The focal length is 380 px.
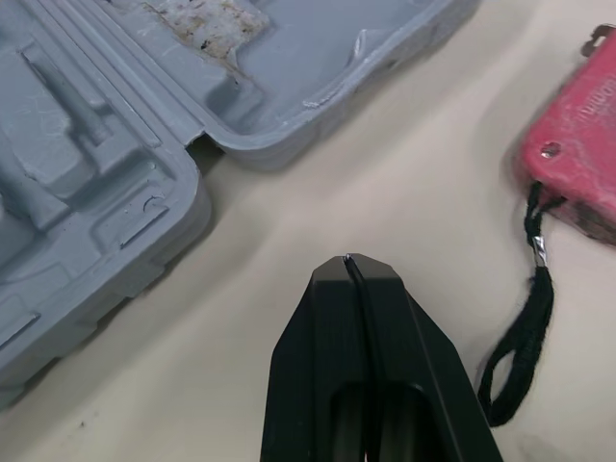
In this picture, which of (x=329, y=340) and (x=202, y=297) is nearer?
(x=329, y=340)

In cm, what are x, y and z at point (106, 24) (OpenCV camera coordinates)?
(-7.5, -7.8, 13.8)

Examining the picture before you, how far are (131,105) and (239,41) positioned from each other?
0.053 metres

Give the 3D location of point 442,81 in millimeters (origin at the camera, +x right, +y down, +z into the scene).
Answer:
(52, -60, 147)

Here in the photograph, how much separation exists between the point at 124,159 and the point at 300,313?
93 mm

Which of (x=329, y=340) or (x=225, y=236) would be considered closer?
(x=329, y=340)

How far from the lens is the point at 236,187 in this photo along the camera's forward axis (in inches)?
5.48

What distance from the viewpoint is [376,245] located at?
124mm

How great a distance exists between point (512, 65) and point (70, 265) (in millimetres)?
177

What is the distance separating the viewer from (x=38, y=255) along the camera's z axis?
12.8cm

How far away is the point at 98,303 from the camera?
106mm

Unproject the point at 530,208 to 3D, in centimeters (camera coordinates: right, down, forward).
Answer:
(6.8, -0.8, 11.5)

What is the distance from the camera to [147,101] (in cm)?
12.3

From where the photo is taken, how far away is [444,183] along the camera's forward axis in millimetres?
131

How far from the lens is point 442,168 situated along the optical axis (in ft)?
0.436

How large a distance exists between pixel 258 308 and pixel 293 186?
45 mm

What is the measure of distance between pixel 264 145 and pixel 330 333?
0.068 m

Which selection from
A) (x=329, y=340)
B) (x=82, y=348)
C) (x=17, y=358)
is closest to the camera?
(x=329, y=340)

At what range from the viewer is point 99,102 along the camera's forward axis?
0.128 meters

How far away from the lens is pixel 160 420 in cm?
11.2

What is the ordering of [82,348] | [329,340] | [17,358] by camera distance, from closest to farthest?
1. [329,340]
2. [17,358]
3. [82,348]

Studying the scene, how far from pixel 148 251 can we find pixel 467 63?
13.8 centimetres

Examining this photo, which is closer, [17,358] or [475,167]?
[17,358]
